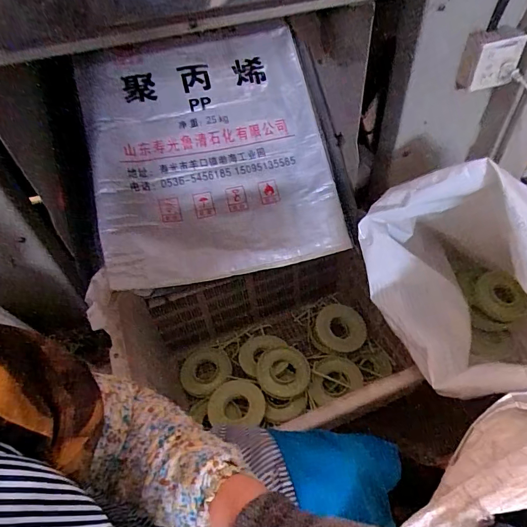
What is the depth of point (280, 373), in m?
0.92
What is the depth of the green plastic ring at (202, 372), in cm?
97.1
